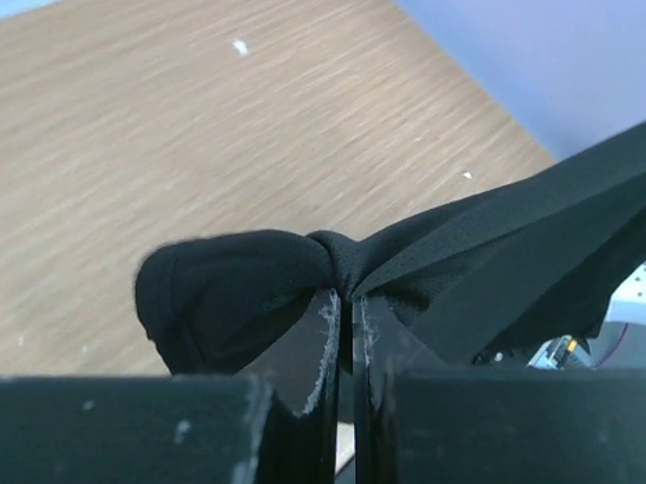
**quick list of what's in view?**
black cloth, dark gripper jaws, wood-grain surface, pale bluish surface, some clutter at lower right

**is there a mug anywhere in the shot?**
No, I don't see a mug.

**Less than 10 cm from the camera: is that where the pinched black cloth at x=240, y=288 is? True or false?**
false

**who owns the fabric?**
Can't tell who owns it from a photo.

